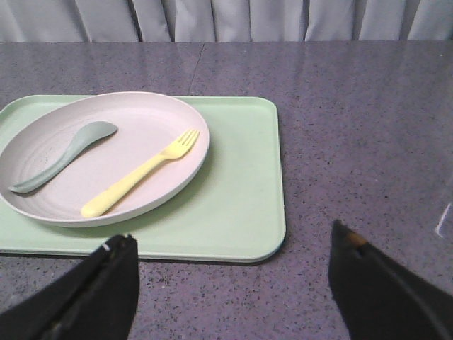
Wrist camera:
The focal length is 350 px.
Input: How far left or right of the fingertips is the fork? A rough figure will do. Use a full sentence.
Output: Seen from the wrist camera, the fork is offset from the fingertips by 57mm left.
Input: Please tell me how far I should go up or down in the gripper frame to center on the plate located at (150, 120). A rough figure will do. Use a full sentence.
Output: In the gripper's own frame, the vertical correction needed to align with the plate located at (150, 120) is 39mm down.
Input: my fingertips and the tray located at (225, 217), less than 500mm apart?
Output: yes
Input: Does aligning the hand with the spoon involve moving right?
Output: no
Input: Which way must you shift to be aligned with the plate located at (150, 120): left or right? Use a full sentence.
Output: In this image, the plate sits on the gripper's left.
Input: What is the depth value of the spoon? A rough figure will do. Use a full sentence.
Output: From the viewpoint of this photo, the spoon is 429mm away.
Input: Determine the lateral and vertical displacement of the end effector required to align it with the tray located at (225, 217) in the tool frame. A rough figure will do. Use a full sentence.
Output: The in-plane displacement from the gripper axis to the tray located at (225, 217) amounts to 3mm left and 98mm down.
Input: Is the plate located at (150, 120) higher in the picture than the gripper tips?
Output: Yes.
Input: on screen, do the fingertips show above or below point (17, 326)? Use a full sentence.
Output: In the camera image, the fingertips are above point (17, 326).
